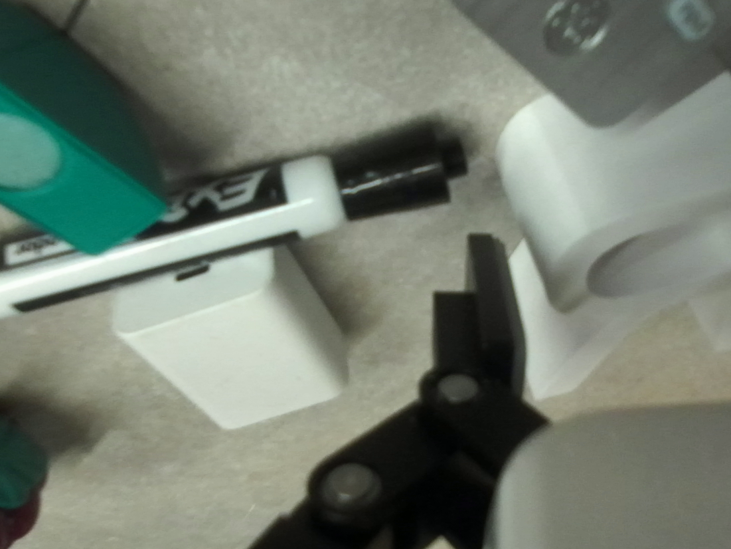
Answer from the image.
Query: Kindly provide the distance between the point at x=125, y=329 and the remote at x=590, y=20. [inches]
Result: 4.5 inches.
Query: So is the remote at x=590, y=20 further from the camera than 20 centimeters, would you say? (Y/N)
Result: N.
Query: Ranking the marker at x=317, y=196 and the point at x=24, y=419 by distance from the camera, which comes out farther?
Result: The point at x=24, y=419.
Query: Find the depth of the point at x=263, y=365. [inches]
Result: 7.0 inches.
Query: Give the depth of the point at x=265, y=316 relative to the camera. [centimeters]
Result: 16.3 centimeters.
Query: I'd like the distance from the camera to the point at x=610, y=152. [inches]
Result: 5.6 inches.
